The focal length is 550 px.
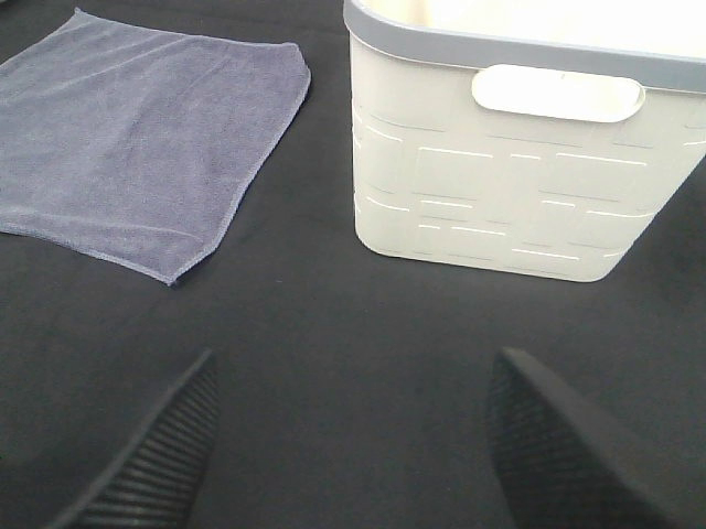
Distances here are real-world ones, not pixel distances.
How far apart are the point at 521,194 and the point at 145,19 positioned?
20.55 inches

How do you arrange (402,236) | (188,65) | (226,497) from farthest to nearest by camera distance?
1. (188,65)
2. (402,236)
3. (226,497)

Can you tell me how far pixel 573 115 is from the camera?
1.006 ft

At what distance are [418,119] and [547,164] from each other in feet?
0.286

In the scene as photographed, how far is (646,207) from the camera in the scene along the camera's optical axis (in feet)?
1.197

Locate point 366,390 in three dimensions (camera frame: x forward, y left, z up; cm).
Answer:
(37.1, -0.9, -9.8)

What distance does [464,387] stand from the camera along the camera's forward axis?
37.7 centimetres

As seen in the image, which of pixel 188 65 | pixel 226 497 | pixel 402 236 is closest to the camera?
pixel 226 497

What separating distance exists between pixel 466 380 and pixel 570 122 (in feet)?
0.595

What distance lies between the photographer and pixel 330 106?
1.876 ft

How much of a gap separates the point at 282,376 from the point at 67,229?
21.7 centimetres

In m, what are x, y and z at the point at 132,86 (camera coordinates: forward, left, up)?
(0.578, 0.229, 0.165)

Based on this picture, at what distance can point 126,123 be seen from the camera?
0.531 metres

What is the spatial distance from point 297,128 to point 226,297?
0.208 meters

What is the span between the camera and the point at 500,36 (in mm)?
282

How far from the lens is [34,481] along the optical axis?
32.4 centimetres

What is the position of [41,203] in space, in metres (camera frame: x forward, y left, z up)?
(0.463, 0.259, 0.035)

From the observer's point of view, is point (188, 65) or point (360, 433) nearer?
point (360, 433)

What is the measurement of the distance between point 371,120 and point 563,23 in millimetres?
221

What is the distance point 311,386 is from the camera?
37.1cm

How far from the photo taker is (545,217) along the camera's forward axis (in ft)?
1.256

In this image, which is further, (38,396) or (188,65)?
(188,65)

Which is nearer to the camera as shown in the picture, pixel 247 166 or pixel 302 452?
pixel 302 452
